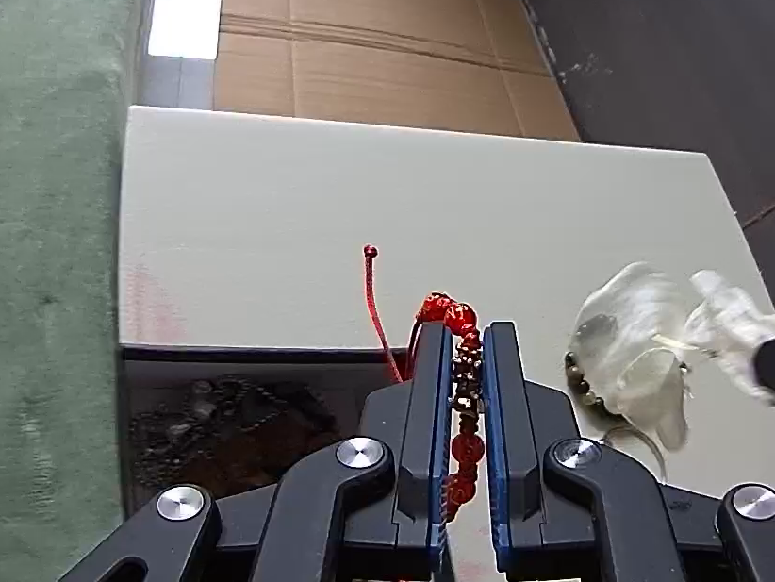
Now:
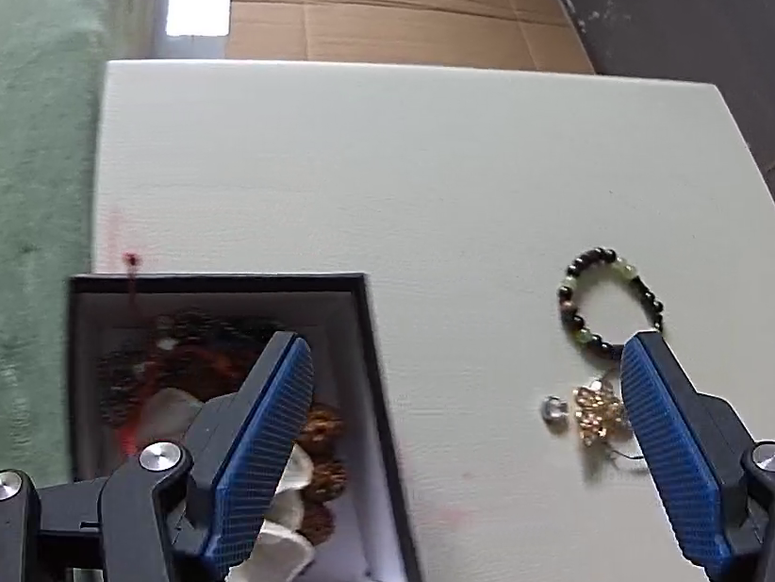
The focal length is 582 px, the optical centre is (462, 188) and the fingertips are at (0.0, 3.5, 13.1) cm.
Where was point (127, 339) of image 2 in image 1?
[160, 400]
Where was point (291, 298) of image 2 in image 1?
[328, 369]
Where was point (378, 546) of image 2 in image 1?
out of view
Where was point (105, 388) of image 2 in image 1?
[138, 448]
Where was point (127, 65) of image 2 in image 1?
[145, 111]
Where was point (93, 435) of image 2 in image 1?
[130, 493]
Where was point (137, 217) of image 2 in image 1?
[158, 274]
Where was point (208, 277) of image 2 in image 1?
[251, 349]
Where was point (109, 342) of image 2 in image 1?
[141, 402]
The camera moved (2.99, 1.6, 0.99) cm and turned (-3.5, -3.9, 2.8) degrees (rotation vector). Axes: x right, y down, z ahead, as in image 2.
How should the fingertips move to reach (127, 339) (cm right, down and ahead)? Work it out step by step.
In image 1: (160, 400)
Lens distortion: too large to triangulate
Estimated depth ≈ 17.5 cm
Right of the camera ≈ -11.8 cm
Down from the camera ≈ 5.3 cm
Offset = (right, down, depth) − fingertips = (-11.8, 5.3, 17.5) − (0.0, 3.5, 13.1) = (-11.8, 1.8, 4.4) cm
Between the fingers? no
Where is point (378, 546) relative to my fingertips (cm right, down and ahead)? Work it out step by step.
In image 1: out of view, so can't triangulate
Estimated depth ≈ 18.1 cm
Right of the camera ≈ -3.1 cm
Down from the camera ≈ 13.0 cm
Offset = (right, down, depth) − fingertips = (-3.1, 13.0, 18.1) − (0.0, 3.5, 13.1) = (-3.1, 9.5, 5.0) cm
Between the fingers? no
